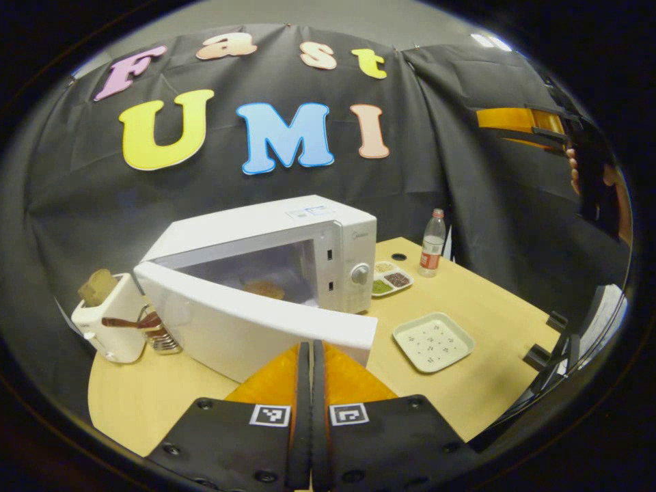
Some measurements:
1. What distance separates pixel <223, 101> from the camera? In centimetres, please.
51.7 cm
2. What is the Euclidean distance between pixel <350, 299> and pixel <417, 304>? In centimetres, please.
20.8 cm
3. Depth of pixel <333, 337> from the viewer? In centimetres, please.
14.2 cm
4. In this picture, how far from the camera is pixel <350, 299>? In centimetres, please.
47.0 cm
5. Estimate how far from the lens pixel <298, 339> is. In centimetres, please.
15.1 cm
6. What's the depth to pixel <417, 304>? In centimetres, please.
53.5 cm
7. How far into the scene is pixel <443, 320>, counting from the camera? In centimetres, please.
45.6 cm
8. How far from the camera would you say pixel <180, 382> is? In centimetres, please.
28.7 cm
